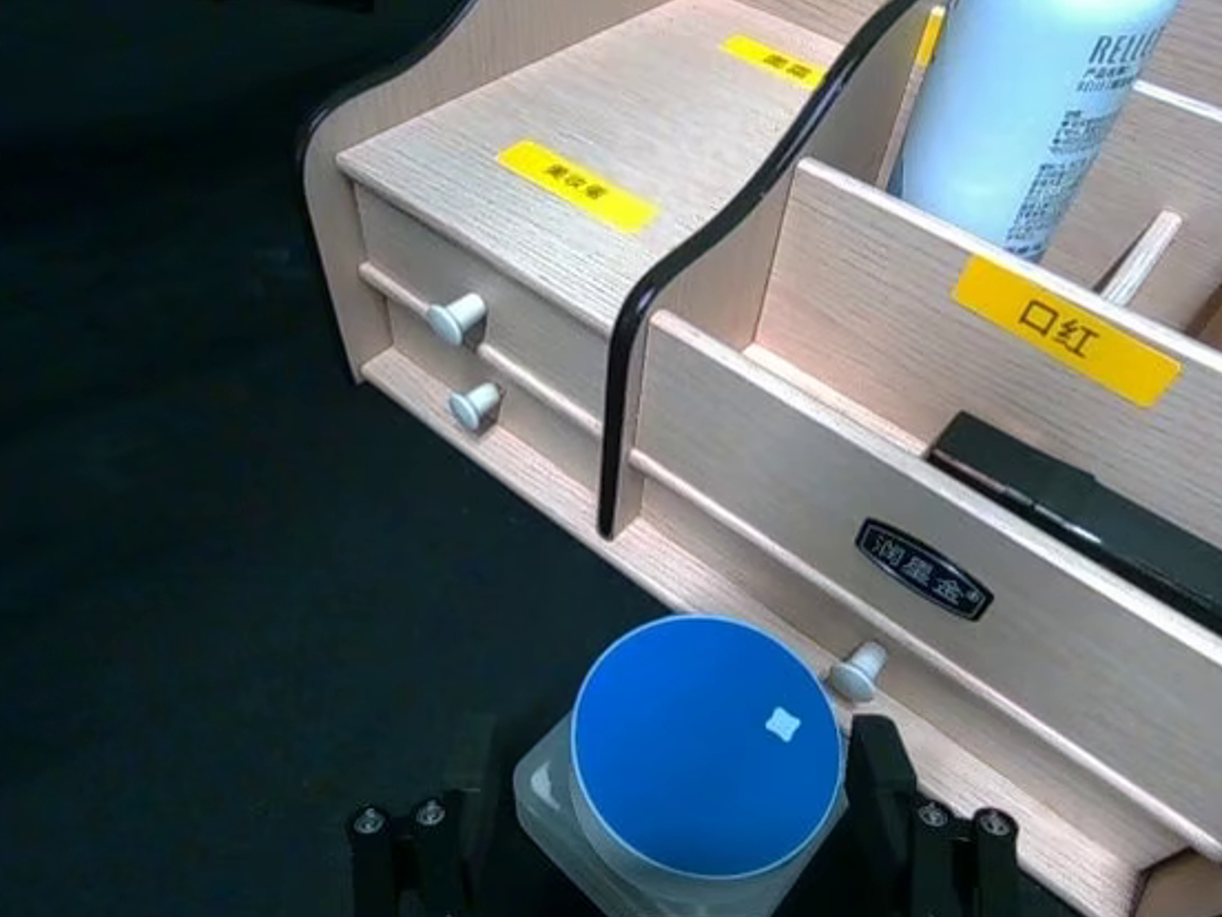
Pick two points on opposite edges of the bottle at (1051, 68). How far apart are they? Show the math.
True span ≈ 4.2 cm
Opposite edges: (948, 18), (1123, 103)
Apparent span = √((1123 - 948)² + (103 - 18)²) = 195 px
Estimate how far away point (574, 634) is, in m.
0.24
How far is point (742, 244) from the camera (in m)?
0.21
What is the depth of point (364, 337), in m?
0.29
